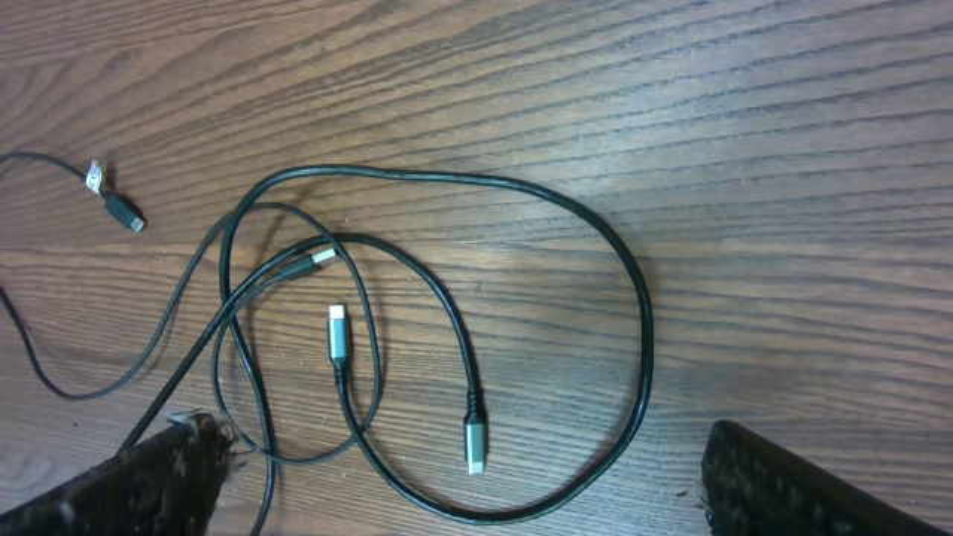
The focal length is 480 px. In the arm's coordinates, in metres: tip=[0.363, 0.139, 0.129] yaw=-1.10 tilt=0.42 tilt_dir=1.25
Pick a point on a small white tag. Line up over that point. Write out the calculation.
Small white tag: at (94, 177)
Where the gripper would land: (561, 304)
Offset right in the image: about -0.288 m
Offset up in the image: about 0.060 m
Image right, in the arm's axes = (cos(yaw), sin(yaw)) = (cos(-1.10), sin(-1.10)) = (0.454, -0.891)
Image up, in the arm's axes = (-sin(yaw), cos(yaw)) = (0.891, 0.454)
Move = offset right * image right + offset up * image up = -0.288 * (0.454, -0.891) + 0.060 * (0.891, 0.454) = (-0.077, 0.284) m
New position = tip + move = (0.363, 0.139) + (-0.077, 0.284) = (0.286, 0.423) m
Distance to move = sqrt((-0.077)^2 + 0.284^2) = 0.294 m
Lined up to begin with (within 0.02 m)? 0.294 >= 0.02, so no
